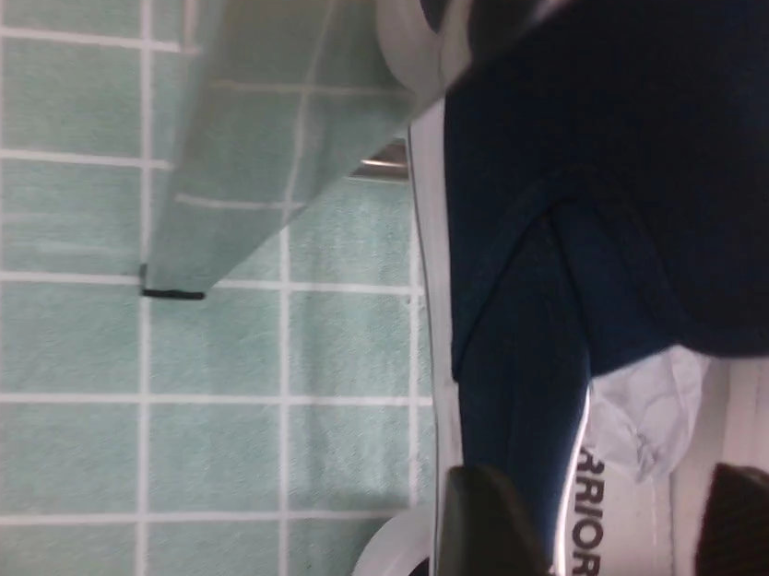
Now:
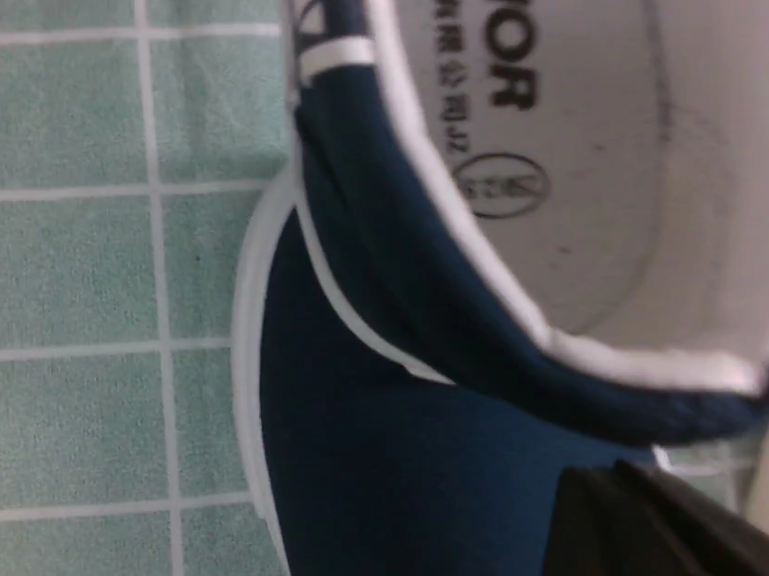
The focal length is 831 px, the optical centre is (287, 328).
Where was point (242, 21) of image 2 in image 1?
[356, 395]
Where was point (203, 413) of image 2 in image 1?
out of view
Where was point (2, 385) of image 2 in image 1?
out of view
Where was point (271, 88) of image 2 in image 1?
[372, 443]
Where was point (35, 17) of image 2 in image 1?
[207, 383]
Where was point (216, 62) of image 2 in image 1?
[335, 423]
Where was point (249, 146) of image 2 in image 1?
[353, 486]
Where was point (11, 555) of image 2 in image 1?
out of view
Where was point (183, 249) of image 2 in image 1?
[300, 561]
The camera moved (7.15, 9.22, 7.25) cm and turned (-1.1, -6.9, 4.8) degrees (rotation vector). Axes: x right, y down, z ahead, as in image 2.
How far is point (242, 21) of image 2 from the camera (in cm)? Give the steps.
In image 1: (356, 395)
Lens distortion: small
Corrected for the turn = (356, 395) rotated by (1.1, 6.9, -4.8) degrees = (463, 370)
Disparity in y = 370 - 21 = 349 px
Pixels from centre = 370 - 328 = 42 px
Depth = (focal length * move down - pixels from centre * move ahead) / disparity = (831 * 9.22 - 42 * 7.25) / 349 = (7661.82 - 304.5) / 349 = 7357.32 / 349 = 21.1 cm
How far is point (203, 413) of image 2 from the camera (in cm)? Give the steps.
In image 1: out of view, so can't triangulate
Depth ≈ 21.0 cm
